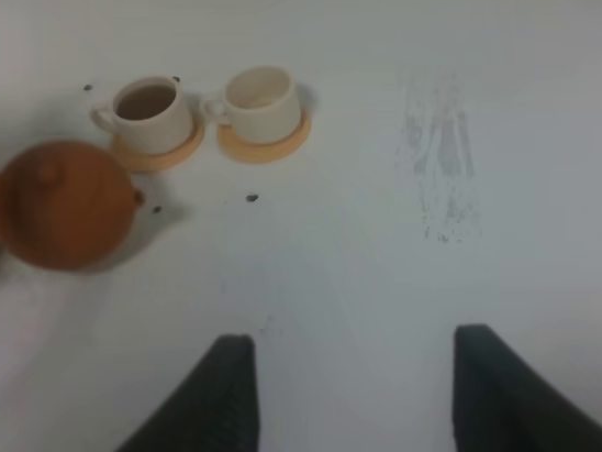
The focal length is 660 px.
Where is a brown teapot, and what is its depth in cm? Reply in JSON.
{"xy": [64, 201], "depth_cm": 37.1}
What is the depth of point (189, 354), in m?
0.401
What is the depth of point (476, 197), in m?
0.450
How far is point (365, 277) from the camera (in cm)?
41.9
